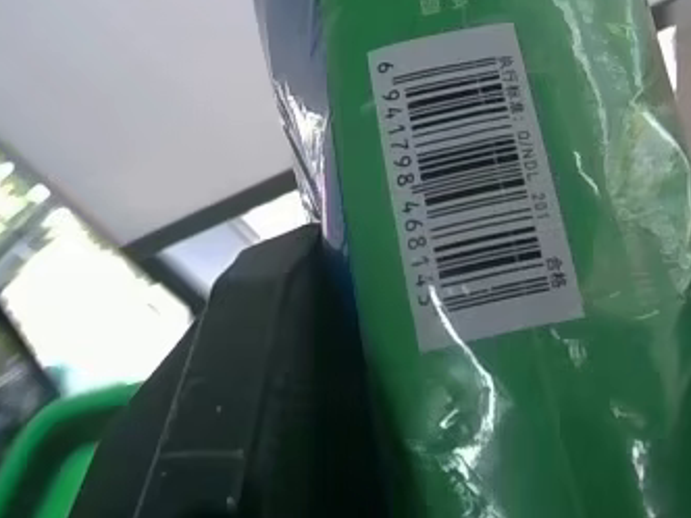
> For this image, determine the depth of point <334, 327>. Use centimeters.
Estimated at 8.4 centimeters.
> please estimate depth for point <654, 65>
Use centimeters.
Roughly 8.3 centimeters.
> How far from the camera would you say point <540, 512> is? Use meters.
Roughly 0.067 meters.
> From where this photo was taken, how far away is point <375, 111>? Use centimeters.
7.8 centimeters from the camera.
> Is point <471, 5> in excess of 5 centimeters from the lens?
Yes.
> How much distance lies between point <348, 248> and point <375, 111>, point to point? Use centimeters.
Looks like 1.3 centimeters.
